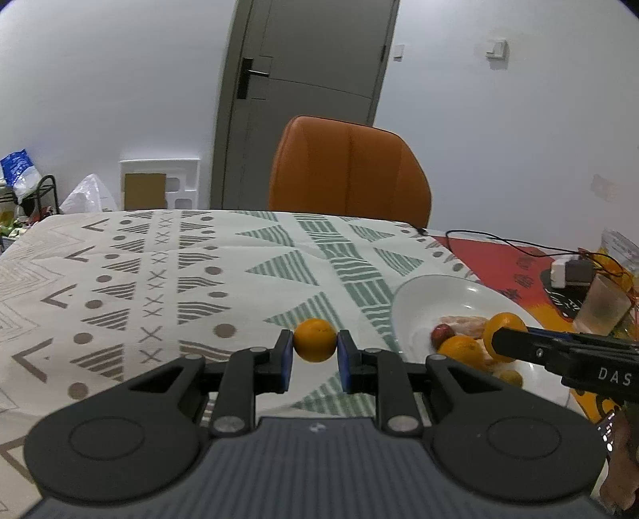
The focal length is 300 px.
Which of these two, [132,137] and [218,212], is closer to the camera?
[218,212]

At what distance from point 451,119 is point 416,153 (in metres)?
0.265

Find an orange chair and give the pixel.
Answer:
(350, 172)

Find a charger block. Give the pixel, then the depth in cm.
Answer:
(569, 274), 44.0 cm

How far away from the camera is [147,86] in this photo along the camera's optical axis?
111.8cm

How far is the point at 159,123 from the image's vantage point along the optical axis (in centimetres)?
125.0

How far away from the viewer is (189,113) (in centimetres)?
127.8

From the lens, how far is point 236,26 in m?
1.089

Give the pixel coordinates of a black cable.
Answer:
(507, 242)

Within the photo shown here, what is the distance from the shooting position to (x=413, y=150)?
129.0 centimetres

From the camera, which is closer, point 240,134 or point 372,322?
point 372,322

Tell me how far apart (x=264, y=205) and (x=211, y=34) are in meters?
1.032

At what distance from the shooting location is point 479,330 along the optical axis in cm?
26.8

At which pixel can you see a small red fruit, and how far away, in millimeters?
[442,331], 251 millimeters

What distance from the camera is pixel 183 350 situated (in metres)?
0.205

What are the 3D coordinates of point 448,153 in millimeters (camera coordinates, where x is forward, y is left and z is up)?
(1074, -540, 466)

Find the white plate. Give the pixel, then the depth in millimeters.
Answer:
(423, 296), 292 millimeters

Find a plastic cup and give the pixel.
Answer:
[603, 306]

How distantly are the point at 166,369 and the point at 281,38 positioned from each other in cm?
164.7

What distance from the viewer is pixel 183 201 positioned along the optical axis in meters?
1.484

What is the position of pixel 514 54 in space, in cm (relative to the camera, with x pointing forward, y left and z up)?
(64.9, -68.0, 72.8)

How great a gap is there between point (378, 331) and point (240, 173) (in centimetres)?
146.5

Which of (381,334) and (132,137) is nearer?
(381,334)
